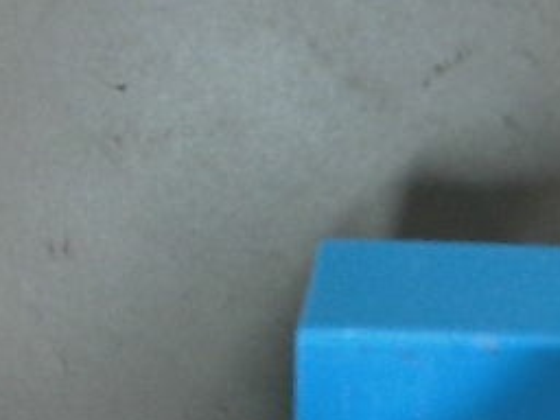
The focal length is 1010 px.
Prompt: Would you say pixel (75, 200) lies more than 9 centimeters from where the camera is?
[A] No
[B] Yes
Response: B

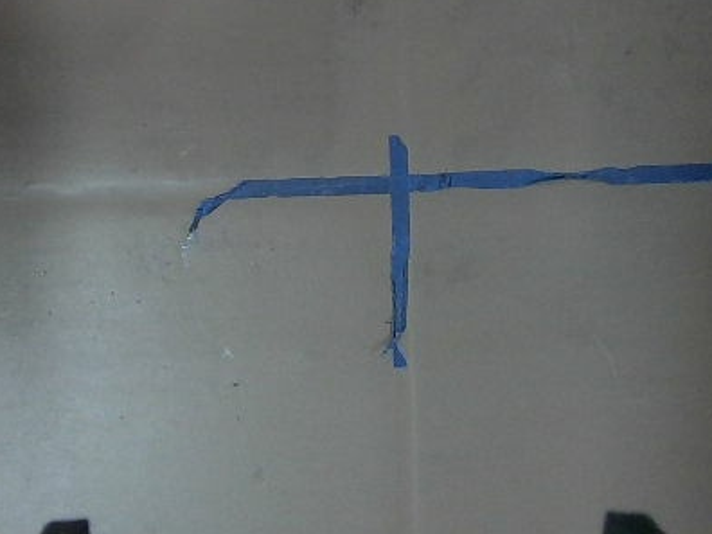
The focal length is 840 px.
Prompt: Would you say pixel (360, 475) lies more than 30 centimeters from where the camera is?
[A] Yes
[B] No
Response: A

